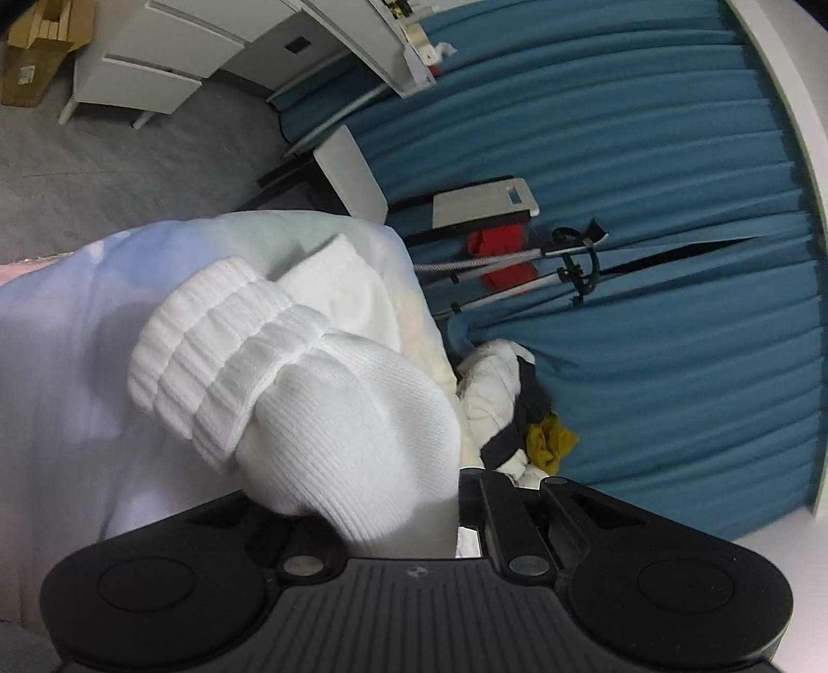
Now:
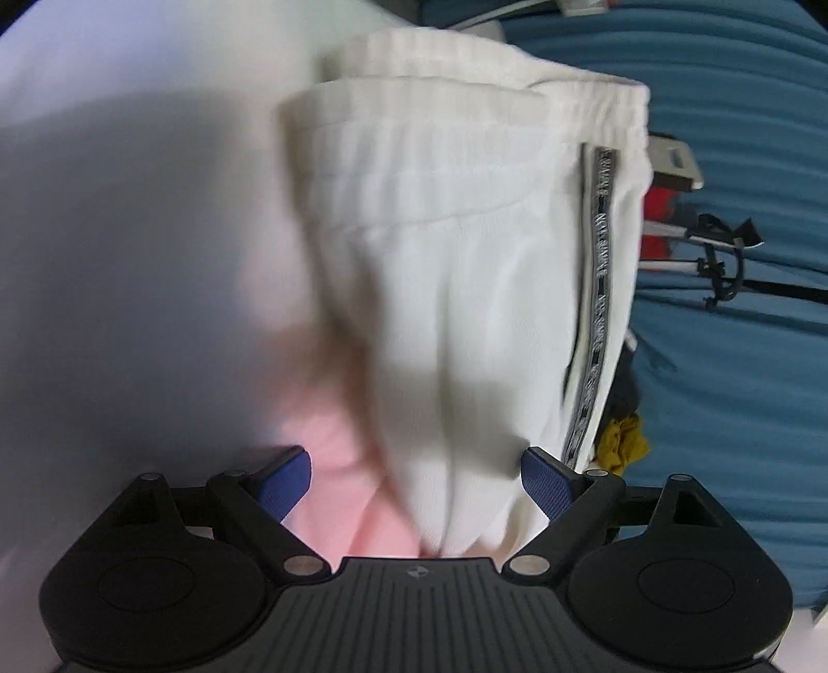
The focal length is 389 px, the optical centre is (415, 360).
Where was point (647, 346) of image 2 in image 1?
[544, 355]
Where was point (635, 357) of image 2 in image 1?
[537, 368]
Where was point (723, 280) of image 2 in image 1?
[582, 278]
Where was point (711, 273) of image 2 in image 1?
[571, 276]
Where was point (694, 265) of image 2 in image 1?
[556, 276]
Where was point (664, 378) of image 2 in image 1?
[567, 375]
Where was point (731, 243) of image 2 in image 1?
[581, 245]
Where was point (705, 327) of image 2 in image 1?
[586, 321]
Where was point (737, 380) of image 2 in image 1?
[631, 352]
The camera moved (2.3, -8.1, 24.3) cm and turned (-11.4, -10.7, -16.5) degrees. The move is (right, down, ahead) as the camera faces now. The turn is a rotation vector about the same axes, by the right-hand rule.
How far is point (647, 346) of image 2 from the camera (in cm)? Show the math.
In image 1: (544, 355)
Lens distortion: too large to triangulate
Depth ≈ 130.2 cm
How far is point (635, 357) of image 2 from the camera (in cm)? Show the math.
In image 1: (537, 368)
Lens distortion: too large to triangulate
Depth ≈ 134.0 cm
